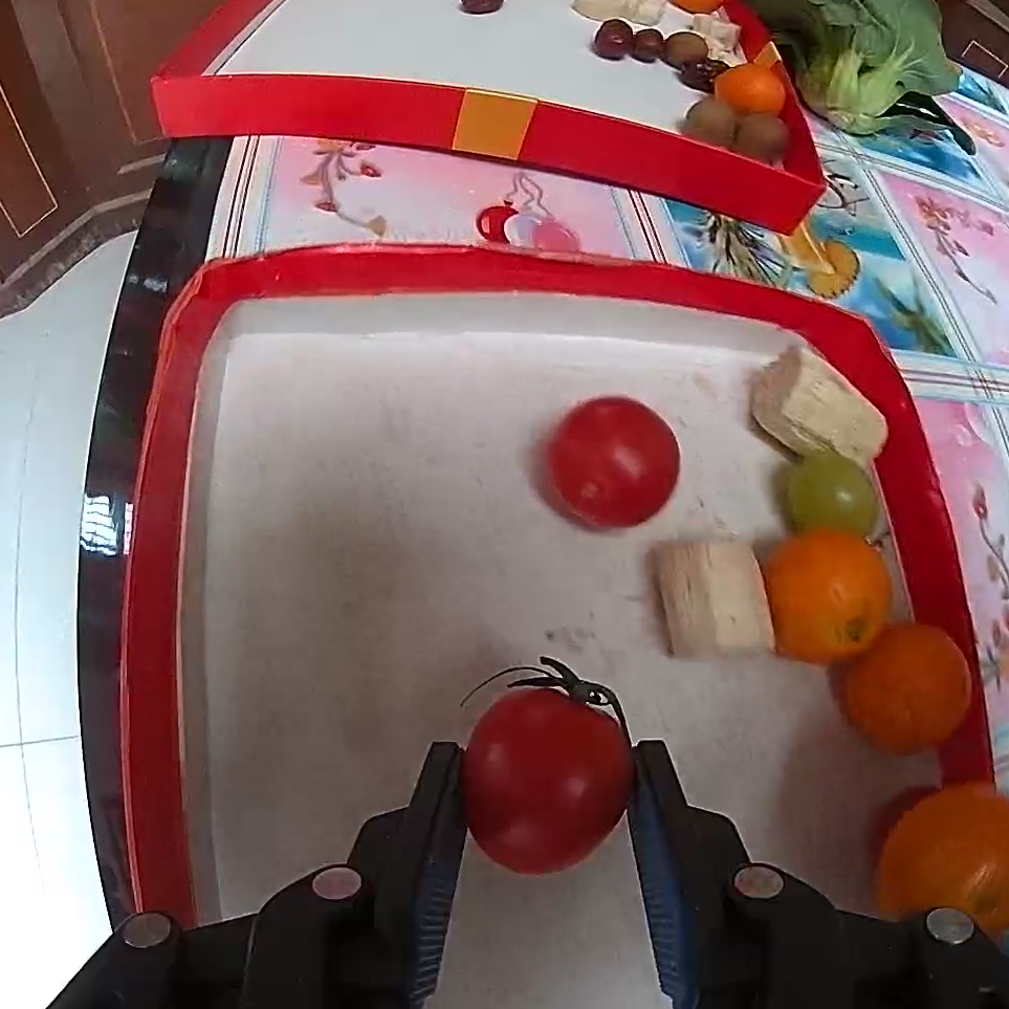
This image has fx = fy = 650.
**Question:** Suppose someone at the camera is told the green fruit at (830, 494) is rightward of the red tomato at (615, 461). Were they told the truth?
**Answer:** Yes

**Question:** Reading the objects left to right like words in a sentence, does the green fruit at (830, 494) come before or after the red tomato at (615, 461)?
**Answer:** After

